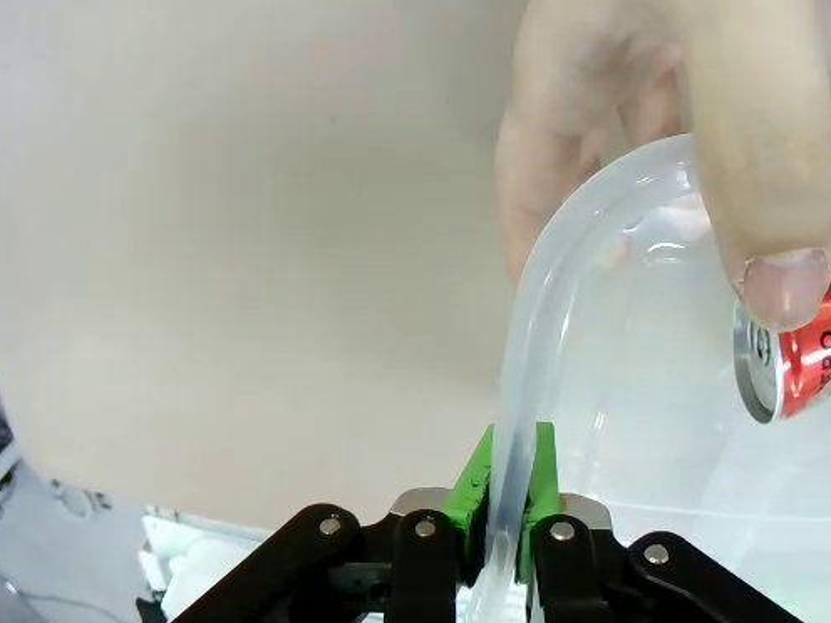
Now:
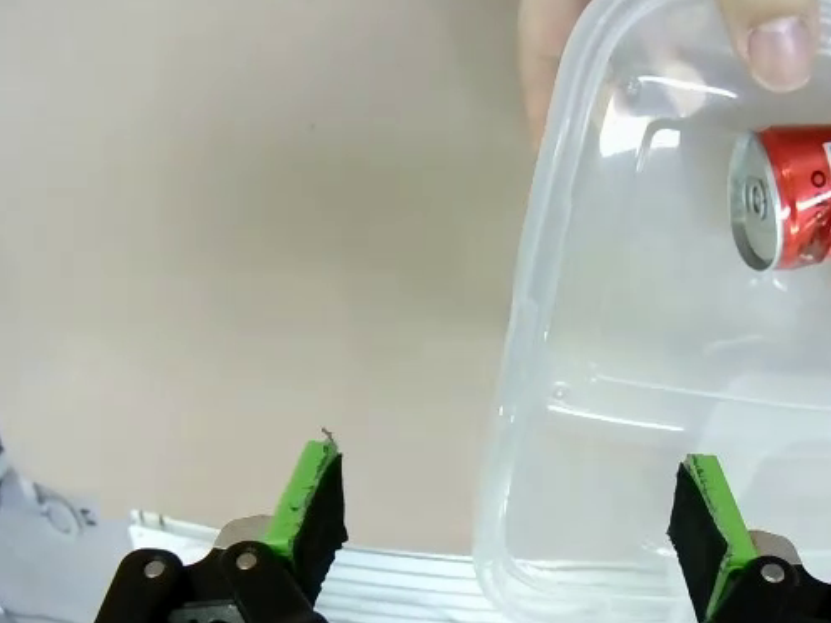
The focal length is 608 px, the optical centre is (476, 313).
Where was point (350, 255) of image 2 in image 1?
[372, 251]
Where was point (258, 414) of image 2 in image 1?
[275, 411]
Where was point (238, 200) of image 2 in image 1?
[255, 192]
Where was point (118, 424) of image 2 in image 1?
[131, 419]
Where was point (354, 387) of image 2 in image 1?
[374, 386]
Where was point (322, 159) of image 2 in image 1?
[342, 151]
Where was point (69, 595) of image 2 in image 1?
[82, 577]
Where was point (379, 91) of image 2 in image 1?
[403, 80]
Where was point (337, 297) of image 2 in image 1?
[357, 294]
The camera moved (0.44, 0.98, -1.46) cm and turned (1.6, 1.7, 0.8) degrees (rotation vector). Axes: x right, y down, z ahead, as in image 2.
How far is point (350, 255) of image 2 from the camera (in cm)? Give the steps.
Match in image 1: (372, 251)
Lens distortion: small
Without the rotation = (372, 251) rotated by (-1.6, -1.7, -0.8) degrees = (353, 269)
Shift in y = 269 - 255 = 14 px
Pixels from centre = 269 - 313 = -44 px
Depth = (focal length × move down - pixels from centre × move ahead) / shift = (608 × 0.98 - (-44) × (-1.46)) / 14 = (595.84 - 64.24) / 14 = 531.6 / 14 = 38.0 cm
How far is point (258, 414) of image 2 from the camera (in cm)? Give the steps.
Match in image 1: (275, 411)
Lens distortion: too large to triangulate
Depth ≈ 42.9 cm
